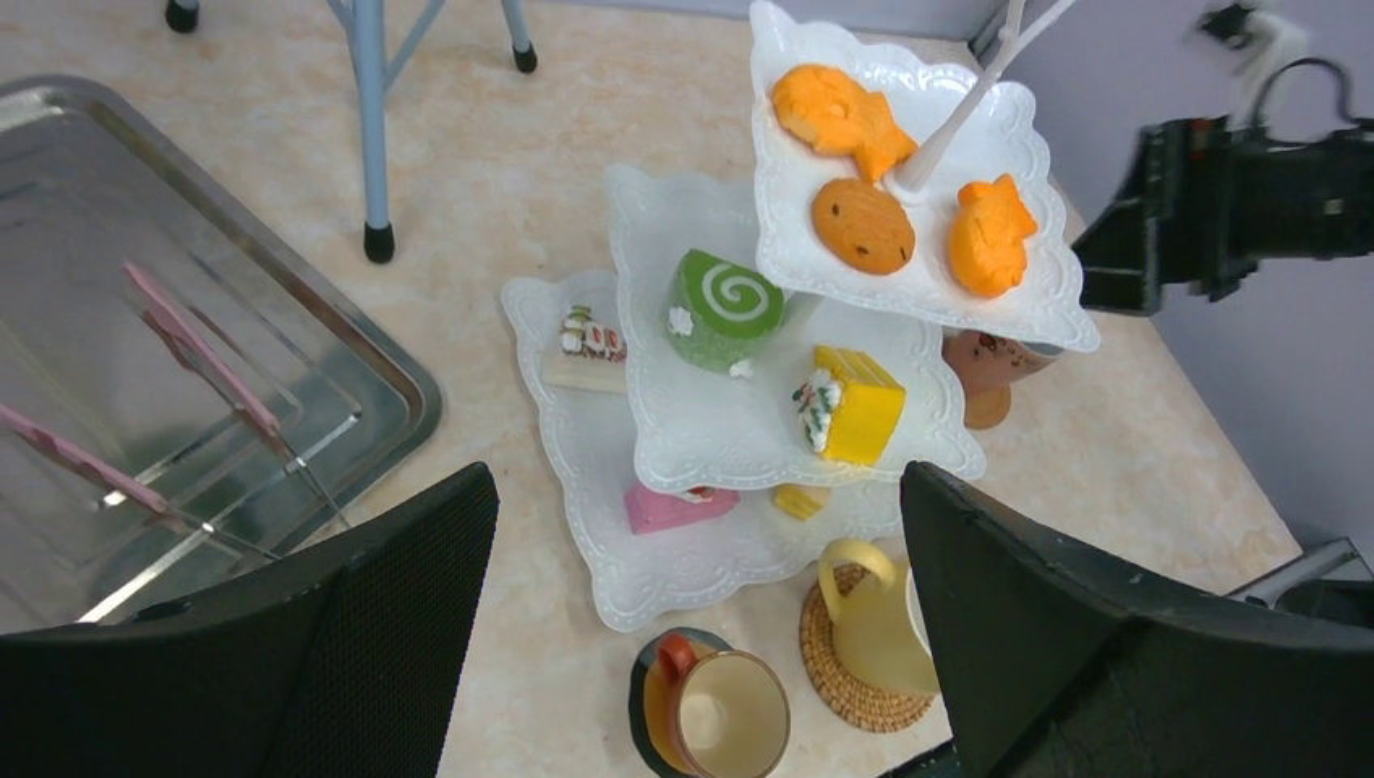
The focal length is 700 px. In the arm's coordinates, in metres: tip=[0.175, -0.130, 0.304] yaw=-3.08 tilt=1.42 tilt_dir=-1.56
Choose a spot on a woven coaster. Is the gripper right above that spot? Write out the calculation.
Woven coaster: pixel (843, 681)
Where the gripper would land: (521, 679)
Gap right in the image ≈ 0.201 m
Gap up in the image ≈ 0.009 m
Image right, in the arm's axes = (cos(yaw), sin(yaw)) = (cos(-3.08), sin(-3.08)) = (-0.998, -0.062)
Image up, in the arm's axes = (-sin(yaw), cos(yaw)) = (0.062, -0.998)
Move = gap right * image right + gap up * image up = 0.201 * (-0.998, -0.062) + 0.009 * (0.062, -0.998) = (-0.200, -0.021) m
Goal = tip + move = (0.175, -0.130) + (-0.200, -0.021) = (-0.025, -0.151) m
Length of the move = sqrt((-0.200)^2 + (-0.021)^2) = 0.201 m
Lined up (within 0.02 m)? 0.201 >= 0.02, so no
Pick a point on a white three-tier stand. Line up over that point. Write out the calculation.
White three-tier stand: pixel (648, 585)
Where the gripper would land: (521, 679)
Gap right in the image ≈ 0.067 m
Gap up in the image ≈ 0.055 m
Image right, in the arm's axes = (cos(yaw), sin(yaw)) = (cos(-3.08), sin(-3.08)) = (-0.998, -0.062)
Image up, in the arm's axes = (-sin(yaw), cos(yaw)) = (0.062, -0.998)
Move = gap right * image right + gap up * image up = 0.067 * (-0.998, -0.062) + 0.055 * (0.062, -0.998) = (-0.063, -0.059) m
Goal = tip + move = (0.175, -0.130) + (-0.063, -0.059) = (0.112, -0.189) m
Length of the move = sqrt((-0.063)^2 + (-0.059)^2) = 0.086 m
Lined up to begin with (within 0.02 m)? 0.086 >= 0.02, so no
